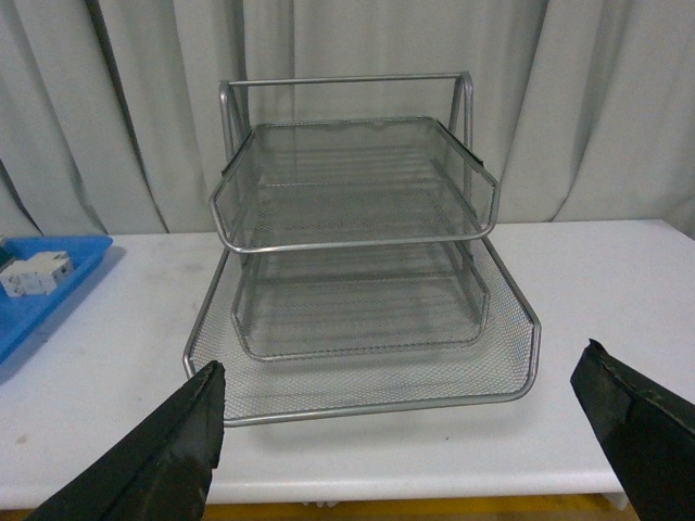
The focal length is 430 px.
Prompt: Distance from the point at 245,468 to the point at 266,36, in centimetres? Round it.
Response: About 53 cm apart.

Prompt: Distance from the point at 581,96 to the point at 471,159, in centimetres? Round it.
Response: About 28 cm apart.

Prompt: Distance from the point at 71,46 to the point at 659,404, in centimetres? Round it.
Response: About 74 cm apart.

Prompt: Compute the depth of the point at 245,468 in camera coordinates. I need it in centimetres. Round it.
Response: Maybe 38 cm.

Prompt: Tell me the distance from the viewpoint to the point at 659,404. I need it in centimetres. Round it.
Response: That's 8 cm.

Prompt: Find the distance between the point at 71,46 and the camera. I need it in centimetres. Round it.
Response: It's 58 cm away.

